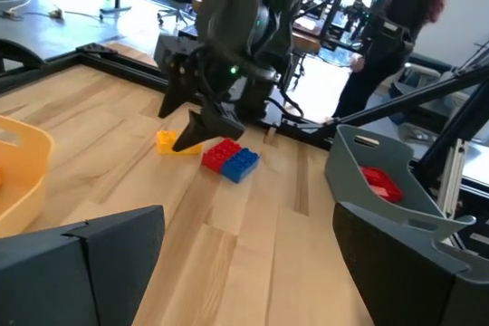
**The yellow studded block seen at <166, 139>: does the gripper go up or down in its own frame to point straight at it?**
down

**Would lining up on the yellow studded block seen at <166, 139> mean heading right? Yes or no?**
no

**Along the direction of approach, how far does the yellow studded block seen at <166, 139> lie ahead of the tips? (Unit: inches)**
around 12in

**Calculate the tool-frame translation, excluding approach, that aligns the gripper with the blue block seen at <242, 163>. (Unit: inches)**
1in to the right, 3in down

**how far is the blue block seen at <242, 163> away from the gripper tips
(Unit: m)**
around 0.32m

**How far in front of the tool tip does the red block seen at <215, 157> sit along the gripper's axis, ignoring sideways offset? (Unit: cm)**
around 31cm

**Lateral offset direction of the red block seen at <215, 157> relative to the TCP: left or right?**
left

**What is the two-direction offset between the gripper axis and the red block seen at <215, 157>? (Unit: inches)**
1in to the left, 3in down

